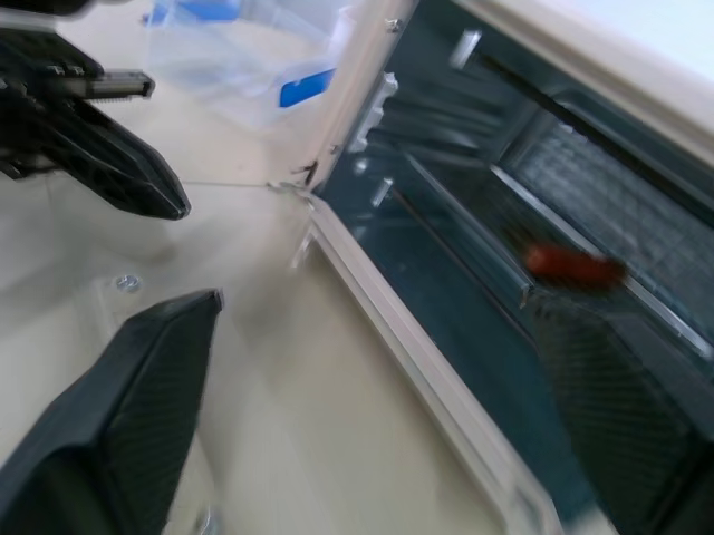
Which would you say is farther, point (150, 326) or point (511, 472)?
point (511, 472)

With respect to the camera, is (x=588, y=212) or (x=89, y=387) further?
(x=588, y=212)

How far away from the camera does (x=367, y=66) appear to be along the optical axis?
0.842 ft

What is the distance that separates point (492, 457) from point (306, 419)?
9.5 centimetres

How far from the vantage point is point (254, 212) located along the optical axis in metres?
0.345

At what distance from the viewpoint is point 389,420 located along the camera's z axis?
9.76 inches

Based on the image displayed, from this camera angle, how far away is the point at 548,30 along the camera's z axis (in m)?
0.177

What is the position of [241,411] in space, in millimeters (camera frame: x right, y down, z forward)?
(-54, 71, 217)

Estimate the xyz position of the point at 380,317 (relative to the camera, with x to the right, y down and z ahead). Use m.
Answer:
(0.018, 0.030, 0.262)

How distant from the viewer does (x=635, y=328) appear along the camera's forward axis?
0.072 meters

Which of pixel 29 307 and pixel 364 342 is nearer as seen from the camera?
pixel 29 307

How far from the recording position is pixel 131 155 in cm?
19.5

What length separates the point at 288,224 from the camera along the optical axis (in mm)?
354

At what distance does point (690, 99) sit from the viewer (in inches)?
5.72

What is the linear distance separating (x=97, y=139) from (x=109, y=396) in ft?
0.564

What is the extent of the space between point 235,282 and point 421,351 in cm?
12.6

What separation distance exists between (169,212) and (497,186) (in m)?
0.303

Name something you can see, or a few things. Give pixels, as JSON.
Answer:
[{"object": "red sausage", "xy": [569, 266]}, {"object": "silver sausage tray", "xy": [625, 213]}]
